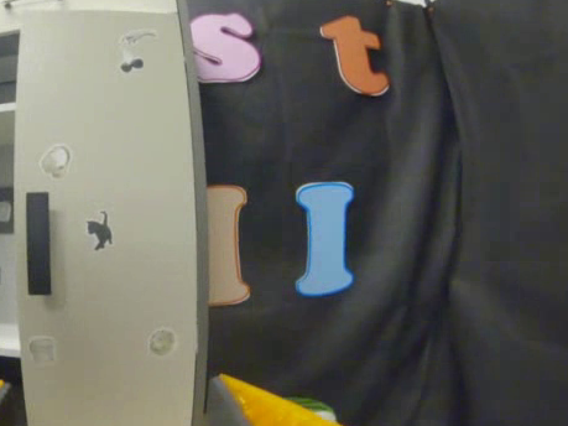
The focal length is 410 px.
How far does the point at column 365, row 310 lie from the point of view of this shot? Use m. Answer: ~1.06 m
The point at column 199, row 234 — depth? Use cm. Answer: ~55 cm
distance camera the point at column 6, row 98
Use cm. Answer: ~71 cm
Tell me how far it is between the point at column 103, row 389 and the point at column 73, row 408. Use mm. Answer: ~62 mm
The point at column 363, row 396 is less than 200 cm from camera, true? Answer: yep
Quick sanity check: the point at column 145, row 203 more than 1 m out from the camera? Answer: nope
